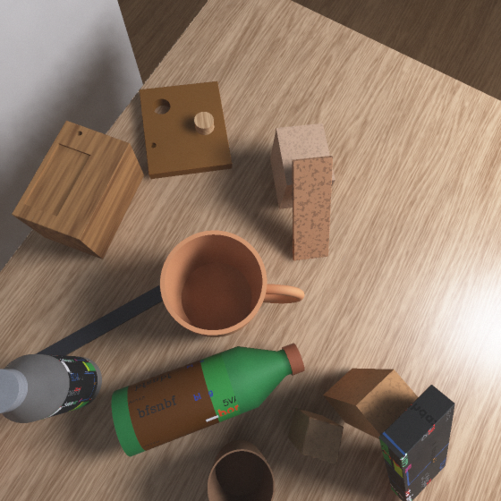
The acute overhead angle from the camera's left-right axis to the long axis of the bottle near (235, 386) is 20°.
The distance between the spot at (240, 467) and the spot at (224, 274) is 8 inches.
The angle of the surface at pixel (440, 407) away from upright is 57°.
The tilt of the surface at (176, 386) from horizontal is 28°.
